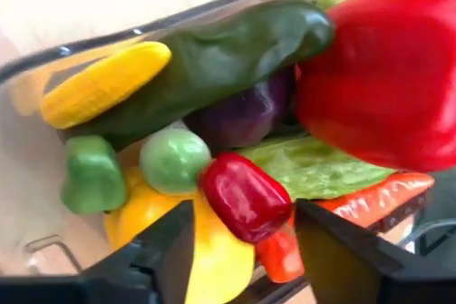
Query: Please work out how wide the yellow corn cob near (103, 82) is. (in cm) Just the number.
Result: 1.7
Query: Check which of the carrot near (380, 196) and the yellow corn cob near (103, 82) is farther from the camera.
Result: carrot
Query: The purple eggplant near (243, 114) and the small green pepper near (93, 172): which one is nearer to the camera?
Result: small green pepper
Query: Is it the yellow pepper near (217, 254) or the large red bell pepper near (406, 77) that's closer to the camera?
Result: large red bell pepper
